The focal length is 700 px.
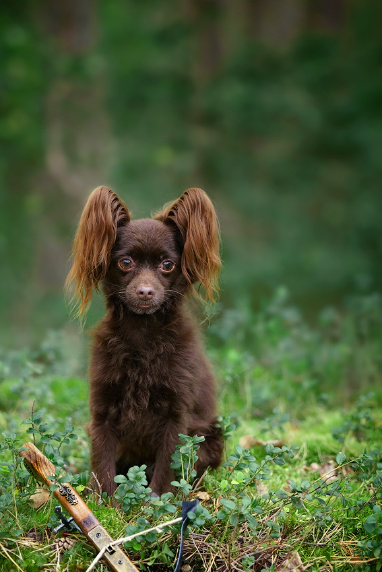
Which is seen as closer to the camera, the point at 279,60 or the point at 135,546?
the point at 135,546

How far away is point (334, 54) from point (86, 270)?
8.25 metres

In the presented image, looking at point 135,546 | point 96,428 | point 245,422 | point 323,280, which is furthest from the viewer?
point 323,280

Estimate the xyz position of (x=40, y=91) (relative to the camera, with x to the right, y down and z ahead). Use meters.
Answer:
(-2.25, -2.91, 10.53)

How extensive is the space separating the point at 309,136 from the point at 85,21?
3601 millimetres

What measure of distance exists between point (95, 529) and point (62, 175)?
7.46 metres

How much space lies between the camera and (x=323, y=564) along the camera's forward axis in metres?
2.87

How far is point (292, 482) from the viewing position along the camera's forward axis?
10.9 feet

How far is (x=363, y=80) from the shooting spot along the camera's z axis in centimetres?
989

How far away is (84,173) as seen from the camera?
9.50 metres

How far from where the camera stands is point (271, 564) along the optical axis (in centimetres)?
284

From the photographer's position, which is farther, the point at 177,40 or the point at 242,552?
the point at 177,40

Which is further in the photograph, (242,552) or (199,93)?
(199,93)

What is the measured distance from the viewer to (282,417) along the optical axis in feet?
12.7

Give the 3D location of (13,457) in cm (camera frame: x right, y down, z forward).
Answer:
(-84, 81, 327)

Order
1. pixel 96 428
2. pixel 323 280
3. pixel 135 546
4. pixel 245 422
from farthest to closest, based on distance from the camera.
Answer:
pixel 323 280 → pixel 245 422 → pixel 96 428 → pixel 135 546

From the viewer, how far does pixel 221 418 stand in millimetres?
3611

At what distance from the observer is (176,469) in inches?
127

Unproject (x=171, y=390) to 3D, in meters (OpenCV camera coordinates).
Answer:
(-0.09, 0.48, 3.16)

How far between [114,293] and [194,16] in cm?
883

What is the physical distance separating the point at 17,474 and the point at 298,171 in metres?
8.34

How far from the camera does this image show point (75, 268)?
322cm

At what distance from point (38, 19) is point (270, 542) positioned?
364 inches
